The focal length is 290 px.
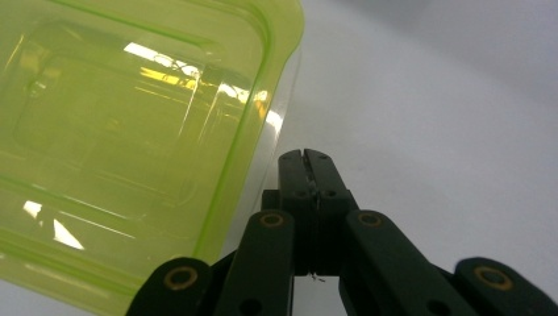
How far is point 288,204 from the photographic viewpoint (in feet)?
0.253

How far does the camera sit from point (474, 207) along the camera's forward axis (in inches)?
5.23

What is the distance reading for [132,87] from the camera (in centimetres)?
13.1

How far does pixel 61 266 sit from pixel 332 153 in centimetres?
13.8

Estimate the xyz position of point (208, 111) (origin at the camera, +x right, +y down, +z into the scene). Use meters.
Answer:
(-0.032, -0.021, 0.129)

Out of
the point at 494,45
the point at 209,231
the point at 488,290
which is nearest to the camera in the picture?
the point at 488,290

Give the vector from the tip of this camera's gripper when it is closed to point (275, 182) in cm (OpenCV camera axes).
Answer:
(-1.0, 0.4, 1.1)

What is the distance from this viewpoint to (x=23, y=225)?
0.445 ft

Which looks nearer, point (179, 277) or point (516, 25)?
point (179, 277)

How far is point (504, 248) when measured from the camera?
130 millimetres

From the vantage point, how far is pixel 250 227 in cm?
6.9

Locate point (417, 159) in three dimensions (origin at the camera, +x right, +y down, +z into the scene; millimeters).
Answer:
(66, 1, 136)

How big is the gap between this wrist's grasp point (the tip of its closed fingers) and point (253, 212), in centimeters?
2.8

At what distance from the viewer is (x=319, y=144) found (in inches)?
5.43

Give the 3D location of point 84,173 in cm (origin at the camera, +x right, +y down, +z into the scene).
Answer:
(-8.4, 0.7, 12.4)

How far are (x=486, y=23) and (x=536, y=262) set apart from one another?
118mm

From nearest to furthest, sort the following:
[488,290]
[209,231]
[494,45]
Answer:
[488,290], [209,231], [494,45]

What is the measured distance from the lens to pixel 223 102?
0.131 meters

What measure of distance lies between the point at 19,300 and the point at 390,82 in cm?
20.4

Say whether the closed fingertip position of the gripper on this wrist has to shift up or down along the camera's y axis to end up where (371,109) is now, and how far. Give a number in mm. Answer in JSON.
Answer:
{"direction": "up", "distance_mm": 30}

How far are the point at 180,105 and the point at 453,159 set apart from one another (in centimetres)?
13.0

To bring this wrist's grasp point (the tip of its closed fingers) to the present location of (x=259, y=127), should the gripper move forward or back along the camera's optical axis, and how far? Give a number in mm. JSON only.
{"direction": "forward", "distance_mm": 25}

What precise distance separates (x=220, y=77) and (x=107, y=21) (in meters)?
0.063

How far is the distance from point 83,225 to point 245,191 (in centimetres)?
8.2

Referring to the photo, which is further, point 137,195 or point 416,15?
point 416,15

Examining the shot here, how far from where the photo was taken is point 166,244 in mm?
119

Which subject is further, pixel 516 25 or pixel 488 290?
pixel 516 25
